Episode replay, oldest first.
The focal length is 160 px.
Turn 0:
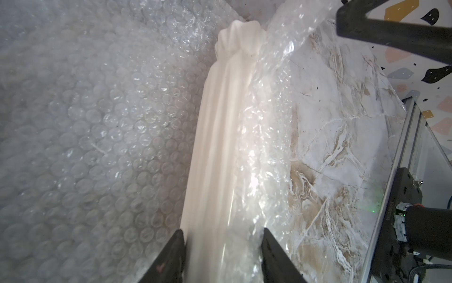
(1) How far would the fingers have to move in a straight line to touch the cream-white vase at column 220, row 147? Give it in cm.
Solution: 4.8 cm
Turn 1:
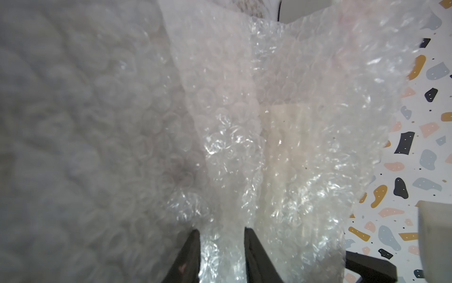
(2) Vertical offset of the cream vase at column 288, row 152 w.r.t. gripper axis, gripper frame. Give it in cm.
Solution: 3.1 cm up
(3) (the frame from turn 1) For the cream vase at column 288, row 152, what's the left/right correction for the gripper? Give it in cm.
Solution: 4.7 cm to the right
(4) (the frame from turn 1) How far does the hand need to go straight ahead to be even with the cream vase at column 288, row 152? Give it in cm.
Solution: 3.8 cm
